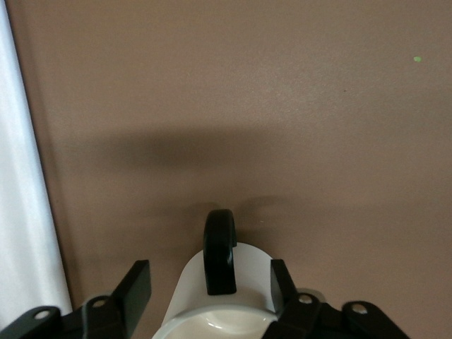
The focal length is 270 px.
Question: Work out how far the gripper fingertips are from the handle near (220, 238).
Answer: 2.7 centimeters

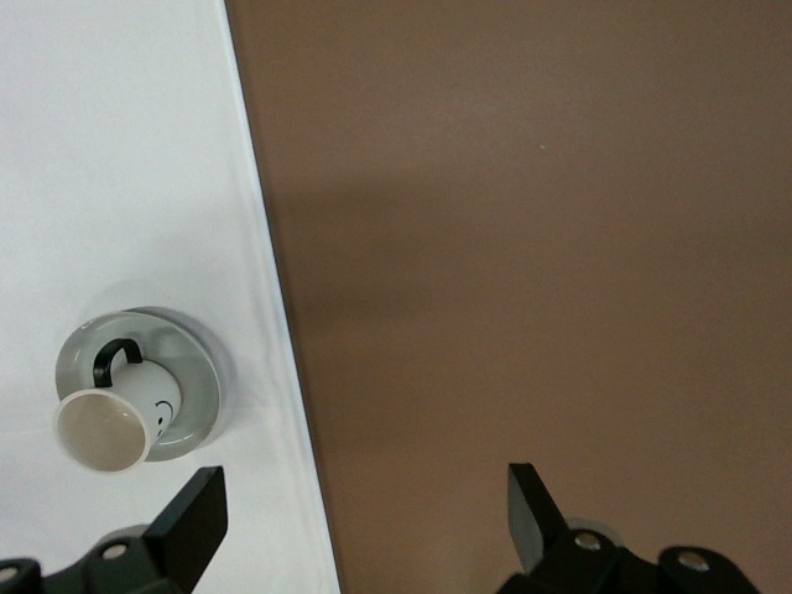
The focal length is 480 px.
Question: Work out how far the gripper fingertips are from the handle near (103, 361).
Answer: 41.3 centimeters

